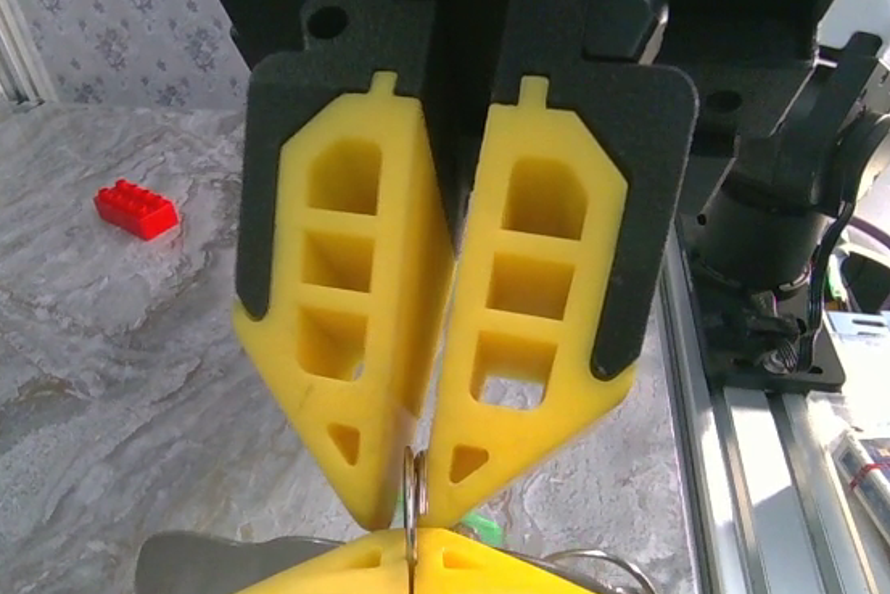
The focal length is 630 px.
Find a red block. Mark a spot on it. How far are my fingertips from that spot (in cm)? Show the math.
Where the fingertips would meet: pixel (407, 567), depth ≈ 9.3 cm
Red block: pixel (127, 206), depth ≈ 48.3 cm
Ahead = object depth - fingertip depth = 48.3 - 9.3 = 39.0 cm
Right of the fingertips ≈ -21.0 cm
Down from the fingertips ≈ -12.9 cm
Total distance = √(ahead² + right² + down²) = √(39.0² + (-21.0)² + (-12.9)²) = 46.1 cm
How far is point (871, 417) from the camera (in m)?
0.324
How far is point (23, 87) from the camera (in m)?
0.774
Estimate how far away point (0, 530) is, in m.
0.301
